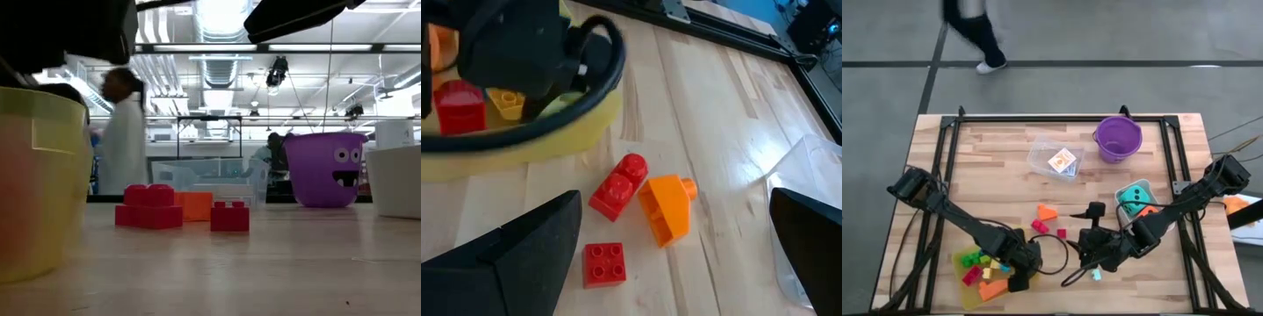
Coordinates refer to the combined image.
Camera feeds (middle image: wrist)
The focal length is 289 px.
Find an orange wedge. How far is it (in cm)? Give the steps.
Position in the image: (666, 209)
Endpoints: (661, 177), (685, 234)
Apparent size = √((685 - 661)² + (234 - 177)²) = 62 px
True size ≈ 6.1 cm
Depth = focal length · true size / apparent size = 289 · 6.1 / 62 = 28.4 cm
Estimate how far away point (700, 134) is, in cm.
40.4
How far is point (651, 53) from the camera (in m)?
0.472
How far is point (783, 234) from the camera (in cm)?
10.0
